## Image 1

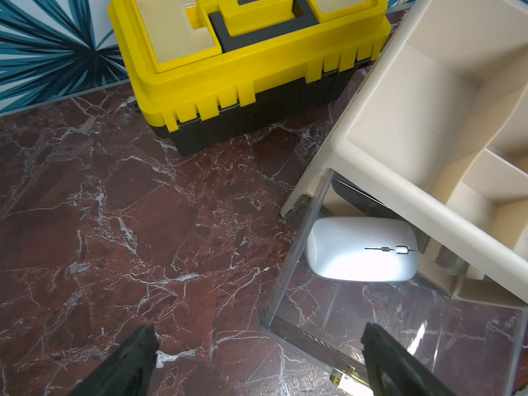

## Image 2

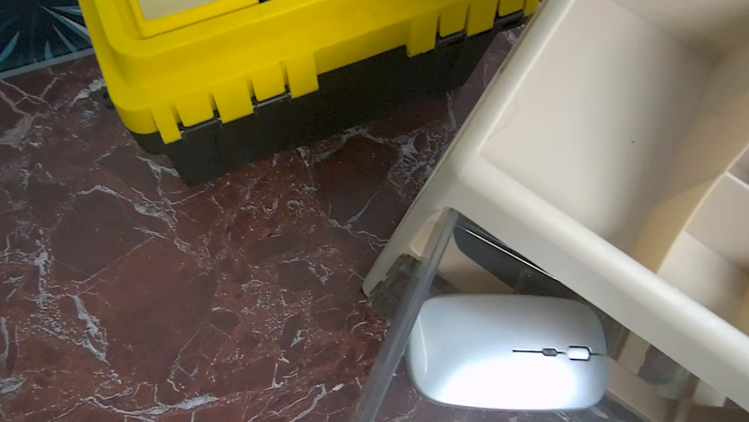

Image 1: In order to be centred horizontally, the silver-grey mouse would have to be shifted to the left.
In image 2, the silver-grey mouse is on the right.
